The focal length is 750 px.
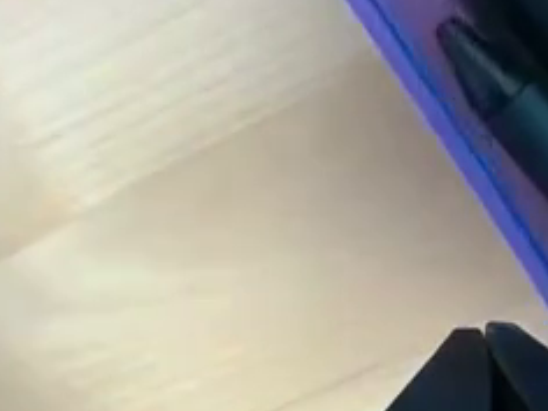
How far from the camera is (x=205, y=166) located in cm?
13.7

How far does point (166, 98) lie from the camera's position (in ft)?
0.44

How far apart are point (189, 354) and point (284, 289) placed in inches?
0.89

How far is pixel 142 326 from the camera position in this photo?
5.75 inches

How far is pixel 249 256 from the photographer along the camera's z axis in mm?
140

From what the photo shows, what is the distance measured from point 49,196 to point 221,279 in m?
0.03

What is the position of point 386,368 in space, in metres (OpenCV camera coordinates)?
(0.022, 0.031, 0.143)

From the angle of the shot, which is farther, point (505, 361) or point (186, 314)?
point (186, 314)

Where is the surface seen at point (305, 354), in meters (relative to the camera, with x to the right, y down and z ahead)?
(0.006, 0.028, 0.144)

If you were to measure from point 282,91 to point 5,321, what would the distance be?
6.8cm

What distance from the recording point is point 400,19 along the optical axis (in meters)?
0.13

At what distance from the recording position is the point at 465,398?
0.08 meters

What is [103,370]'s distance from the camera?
0.489ft

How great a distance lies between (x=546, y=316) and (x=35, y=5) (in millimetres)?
107

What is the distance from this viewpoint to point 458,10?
0.420 ft

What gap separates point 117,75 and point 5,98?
2.0cm

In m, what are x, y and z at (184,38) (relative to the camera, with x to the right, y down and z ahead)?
(-0.015, -0.028, 0.132)

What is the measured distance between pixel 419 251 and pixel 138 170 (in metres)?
0.05

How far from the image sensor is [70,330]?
0.15 m
